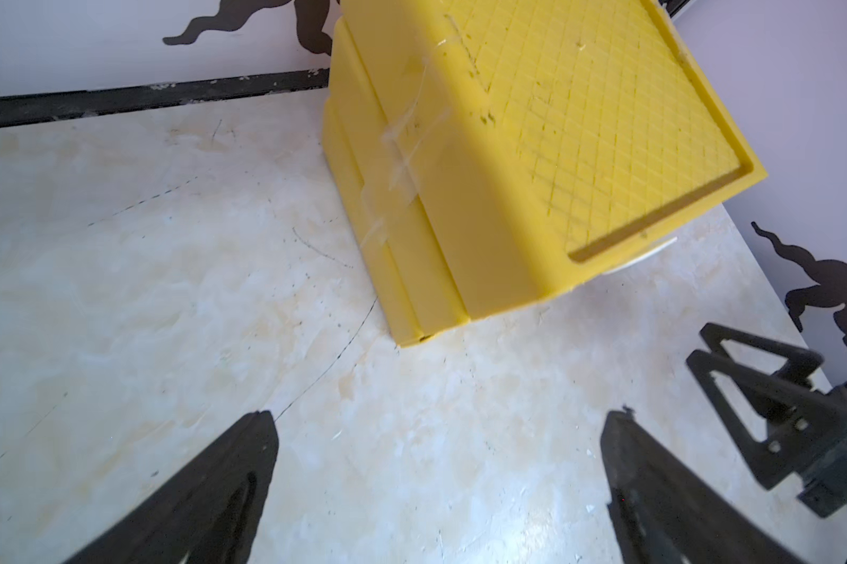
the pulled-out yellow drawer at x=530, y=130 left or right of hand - right
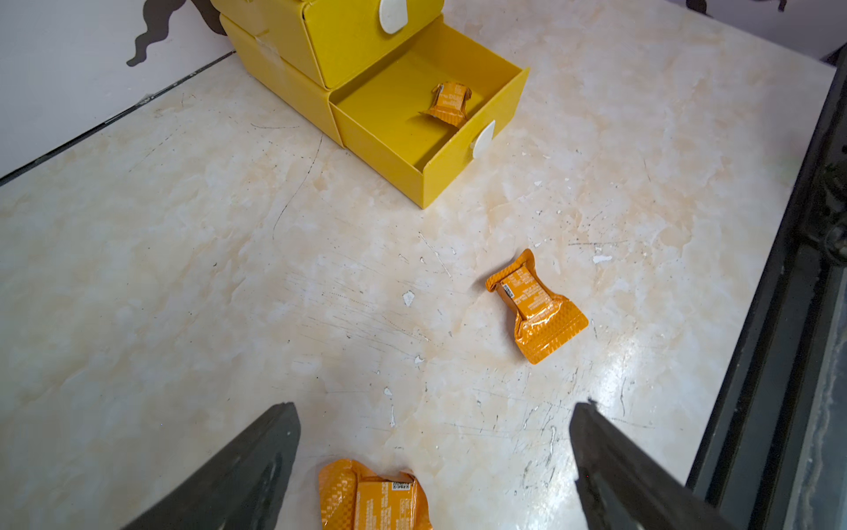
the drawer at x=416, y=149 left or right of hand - left
